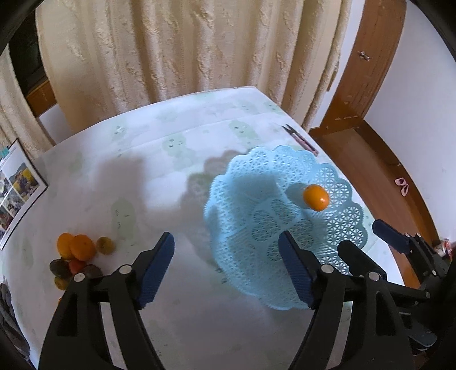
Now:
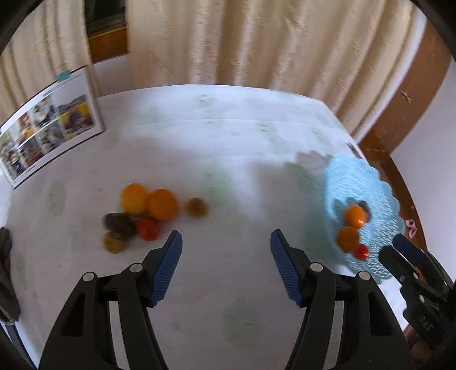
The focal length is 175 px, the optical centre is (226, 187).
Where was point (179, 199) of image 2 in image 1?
[93, 240]
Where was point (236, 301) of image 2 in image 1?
[150, 325]
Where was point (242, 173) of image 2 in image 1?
[144, 201]
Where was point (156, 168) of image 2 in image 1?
[80, 214]
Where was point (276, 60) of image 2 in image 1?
[196, 59]
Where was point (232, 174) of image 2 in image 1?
[134, 205]
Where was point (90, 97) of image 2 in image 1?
[28, 163]
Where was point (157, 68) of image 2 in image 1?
[89, 105]
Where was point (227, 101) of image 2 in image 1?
[138, 125]
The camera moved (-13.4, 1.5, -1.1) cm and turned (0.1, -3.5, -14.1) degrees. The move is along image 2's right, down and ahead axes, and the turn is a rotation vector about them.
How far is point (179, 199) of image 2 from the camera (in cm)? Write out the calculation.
Match in image 1: (93, 240)
Lens distortion: too large to triangulate
Depth ≈ 22.5 cm
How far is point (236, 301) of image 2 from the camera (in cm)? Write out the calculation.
Match in image 1: (150, 325)
Lens distortion: too large to triangulate
Depth ≈ 16.8 cm
